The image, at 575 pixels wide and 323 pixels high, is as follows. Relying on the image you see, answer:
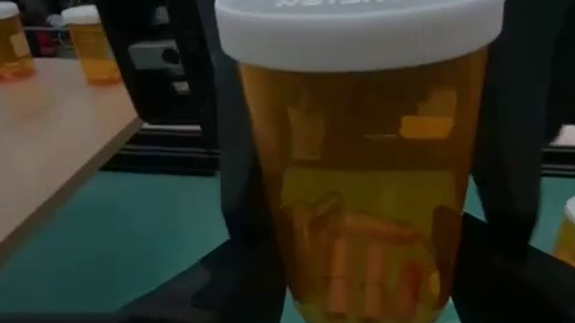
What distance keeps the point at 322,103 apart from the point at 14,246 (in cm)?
23.4

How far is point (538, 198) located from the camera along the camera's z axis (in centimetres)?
6.9

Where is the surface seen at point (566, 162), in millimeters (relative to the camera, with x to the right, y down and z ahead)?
(352, 2, 492)

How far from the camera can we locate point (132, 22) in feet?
0.50

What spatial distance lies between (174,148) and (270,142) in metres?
0.51

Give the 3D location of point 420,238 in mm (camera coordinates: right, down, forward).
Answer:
(24, 14, 74)

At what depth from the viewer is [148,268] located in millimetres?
408

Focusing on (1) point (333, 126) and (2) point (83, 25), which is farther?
(2) point (83, 25)

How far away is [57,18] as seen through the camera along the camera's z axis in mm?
3731

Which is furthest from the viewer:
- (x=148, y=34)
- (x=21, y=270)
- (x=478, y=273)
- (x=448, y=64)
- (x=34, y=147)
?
(x=21, y=270)

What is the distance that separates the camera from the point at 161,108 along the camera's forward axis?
6.75 inches

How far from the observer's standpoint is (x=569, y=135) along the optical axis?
1.796 feet

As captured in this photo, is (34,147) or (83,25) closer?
(34,147)

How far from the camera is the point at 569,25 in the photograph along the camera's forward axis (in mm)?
100

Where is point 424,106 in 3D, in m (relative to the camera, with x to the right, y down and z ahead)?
(0.021, -0.008, 0.061)

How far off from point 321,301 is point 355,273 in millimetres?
12

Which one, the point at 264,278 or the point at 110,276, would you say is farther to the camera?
the point at 110,276

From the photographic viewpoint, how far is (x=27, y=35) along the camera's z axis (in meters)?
3.49

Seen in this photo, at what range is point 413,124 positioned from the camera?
6.2cm

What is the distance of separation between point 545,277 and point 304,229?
0.135 ft

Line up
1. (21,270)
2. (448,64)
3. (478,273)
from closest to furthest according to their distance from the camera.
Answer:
(448,64), (478,273), (21,270)

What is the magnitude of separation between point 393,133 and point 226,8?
0.03 m

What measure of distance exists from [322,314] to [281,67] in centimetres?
5.2
